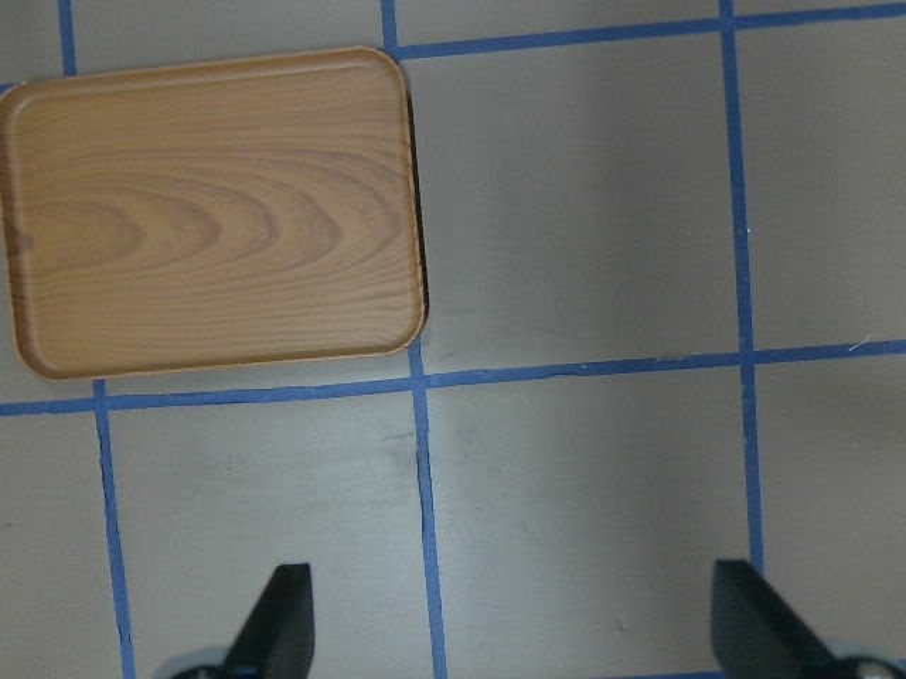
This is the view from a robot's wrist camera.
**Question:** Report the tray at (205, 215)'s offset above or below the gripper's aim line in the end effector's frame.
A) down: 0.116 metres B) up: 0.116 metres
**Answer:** B

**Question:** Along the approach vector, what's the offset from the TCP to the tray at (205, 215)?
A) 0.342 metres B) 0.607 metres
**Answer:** A

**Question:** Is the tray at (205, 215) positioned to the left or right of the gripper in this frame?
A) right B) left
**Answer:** B

